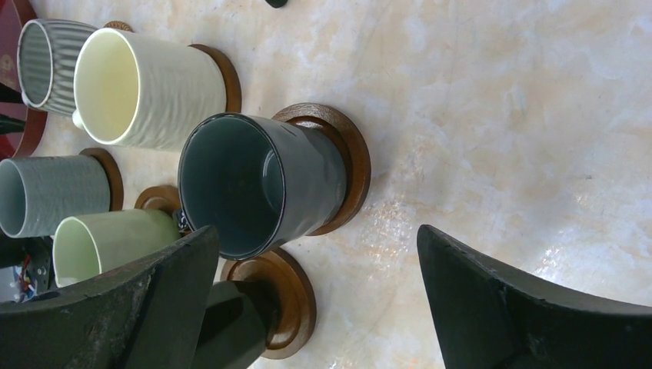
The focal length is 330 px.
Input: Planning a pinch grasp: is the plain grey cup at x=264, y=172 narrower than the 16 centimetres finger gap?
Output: Yes.
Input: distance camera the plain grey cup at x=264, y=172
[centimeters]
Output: 28.1 centimetres.
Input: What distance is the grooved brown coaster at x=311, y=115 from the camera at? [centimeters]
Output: 26.8 centimetres.
